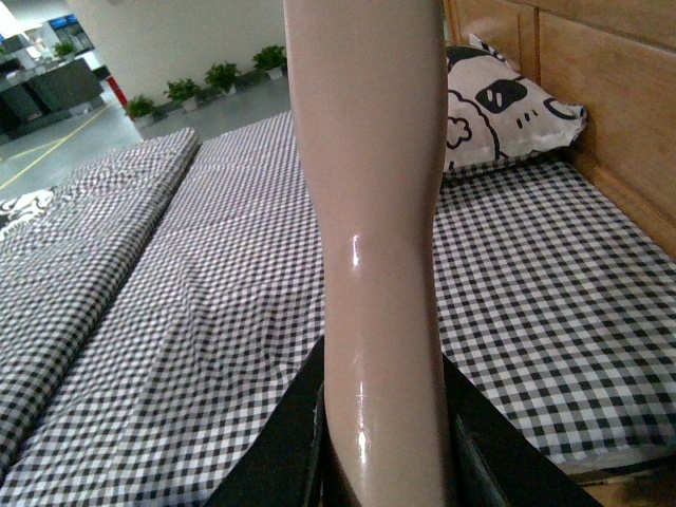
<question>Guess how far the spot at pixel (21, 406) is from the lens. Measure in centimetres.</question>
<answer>69.3 centimetres.</answer>
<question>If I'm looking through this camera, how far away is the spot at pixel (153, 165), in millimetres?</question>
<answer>1382 millimetres.</answer>
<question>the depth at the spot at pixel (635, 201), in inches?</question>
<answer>24.9 inches.</answer>
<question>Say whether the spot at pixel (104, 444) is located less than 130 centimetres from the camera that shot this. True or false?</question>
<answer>True.</answer>
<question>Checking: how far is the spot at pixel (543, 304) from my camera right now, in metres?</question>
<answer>0.570 metres.</answer>
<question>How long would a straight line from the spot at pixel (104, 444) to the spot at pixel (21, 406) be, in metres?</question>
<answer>0.192 metres.</answer>
